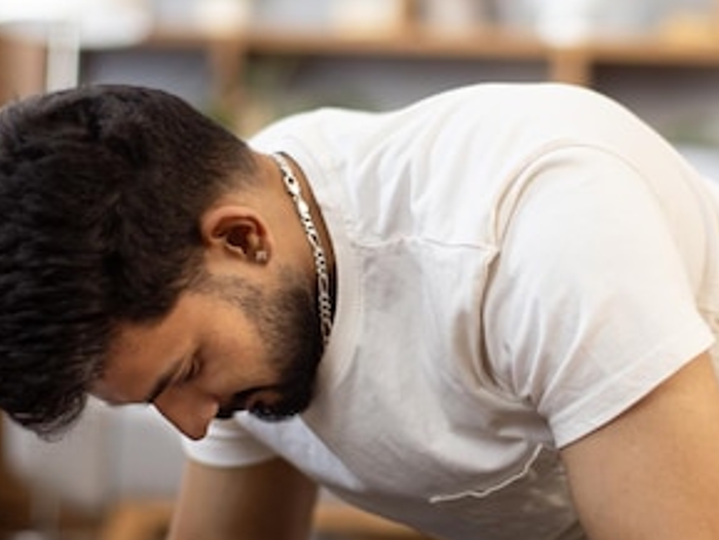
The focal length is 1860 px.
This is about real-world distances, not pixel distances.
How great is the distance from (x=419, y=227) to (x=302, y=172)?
115 millimetres

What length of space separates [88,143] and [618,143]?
1.26ft

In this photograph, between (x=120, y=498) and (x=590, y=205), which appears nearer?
(x=590, y=205)

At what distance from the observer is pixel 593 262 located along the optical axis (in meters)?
1.24

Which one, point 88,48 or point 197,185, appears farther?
point 88,48

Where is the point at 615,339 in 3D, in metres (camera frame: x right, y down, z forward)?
(0.17, 0.05, 1.22)

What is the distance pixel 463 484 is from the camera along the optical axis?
4.75 ft

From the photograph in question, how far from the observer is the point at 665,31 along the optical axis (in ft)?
16.7

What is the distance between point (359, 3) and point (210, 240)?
12.6 ft

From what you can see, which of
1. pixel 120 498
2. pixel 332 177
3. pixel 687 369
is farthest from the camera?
pixel 120 498

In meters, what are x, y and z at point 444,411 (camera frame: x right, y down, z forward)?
(0.06, 0.11, 1.41)

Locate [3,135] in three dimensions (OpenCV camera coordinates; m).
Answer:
(-0.24, -0.09, 1.28)

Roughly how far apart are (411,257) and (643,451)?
263mm

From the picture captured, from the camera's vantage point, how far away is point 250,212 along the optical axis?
132cm

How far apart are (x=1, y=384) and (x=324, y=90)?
3923mm

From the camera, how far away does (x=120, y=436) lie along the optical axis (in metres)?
3.79

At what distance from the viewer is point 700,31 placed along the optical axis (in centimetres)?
501

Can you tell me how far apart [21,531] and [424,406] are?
358 centimetres

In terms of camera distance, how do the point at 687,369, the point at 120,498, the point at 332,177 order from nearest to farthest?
the point at 687,369
the point at 332,177
the point at 120,498

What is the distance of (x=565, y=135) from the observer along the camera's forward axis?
1.33m

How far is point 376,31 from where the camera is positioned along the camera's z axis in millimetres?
5033

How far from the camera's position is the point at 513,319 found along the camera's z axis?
1.28 m

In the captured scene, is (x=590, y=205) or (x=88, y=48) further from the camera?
(x=88, y=48)
